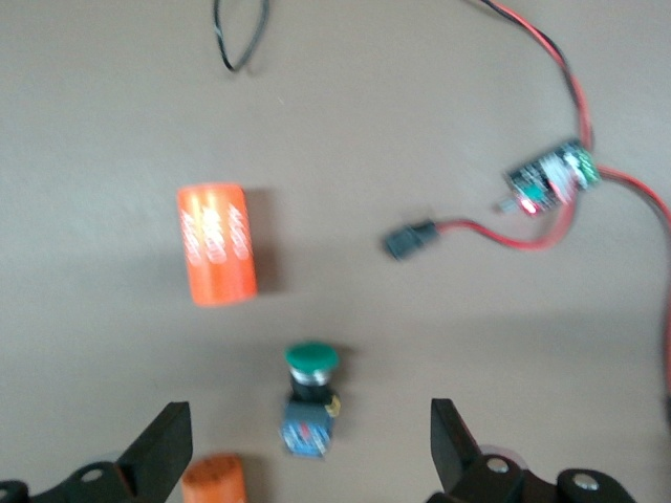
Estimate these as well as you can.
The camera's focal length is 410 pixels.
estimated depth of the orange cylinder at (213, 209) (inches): 10.8
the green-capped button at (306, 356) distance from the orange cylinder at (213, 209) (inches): 4.9
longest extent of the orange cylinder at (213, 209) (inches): 3.2
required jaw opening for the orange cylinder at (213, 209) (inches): 1.8
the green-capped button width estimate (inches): 1.5
